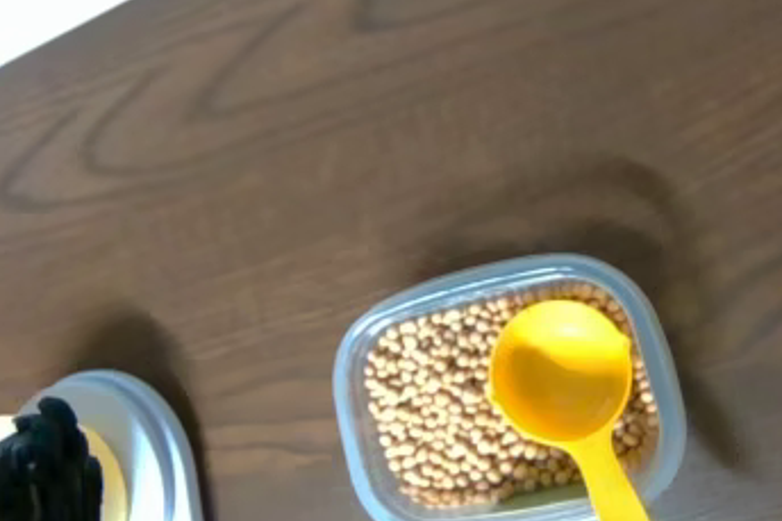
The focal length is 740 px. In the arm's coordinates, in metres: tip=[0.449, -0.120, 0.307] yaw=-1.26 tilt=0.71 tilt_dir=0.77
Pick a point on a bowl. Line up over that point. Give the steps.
Bowl: pixel (544, 515)
Where the gripper would land: (639, 367)
Gap right in the image ≈ -0.044 m
Gap up in the image ≈ -0.065 m
Image right, in the arm's axes = (cos(yaw), sin(yaw)) = (cos(-1.26), sin(-1.26)) = (0.306, -0.952)
Image up, in the arm's axes = (-sin(yaw), cos(yaw)) = (0.952, 0.306)
Move = gap right * image right + gap up * image up = -0.044 * (0.306, -0.952) + (-0.065) * (0.952, 0.306) = (-0.075, 0.022) m
Target = tip + move = (0.449, -0.120) + (-0.075, 0.022) = (0.374, -0.098) m
Length of the move = sqrt((-0.075)^2 + 0.022^2) = 0.078 m
Lined up before moving (within 0.02 m)? 0.078 >= 0.02, so no
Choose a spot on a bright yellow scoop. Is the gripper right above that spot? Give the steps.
Bright yellow scoop: pixel (560, 383)
Where the gripper would land: (639, 367)
Gap right in the image ≈ -0.038 m
Gap up in the image ≈ -0.009 m
Image right, in the arm's axes = (cos(yaw), sin(yaw)) = (cos(-1.26), sin(-1.26)) = (0.306, -0.952)
Image up, in the arm's axes = (-sin(yaw), cos(yaw)) = (0.952, 0.306)
Move = gap right * image right + gap up * image up = -0.038 * (0.306, -0.952) + (-0.009) * (0.952, 0.306) = (-0.020, 0.033) m
Target = tip + move = (0.449, -0.120) + (-0.020, 0.033) = (0.429, -0.087) m
Length of the move = sqrt((-0.020)^2 + 0.033^2) = 0.039 m
Lined up (within 0.02 m)? 0.039 >= 0.02, so no
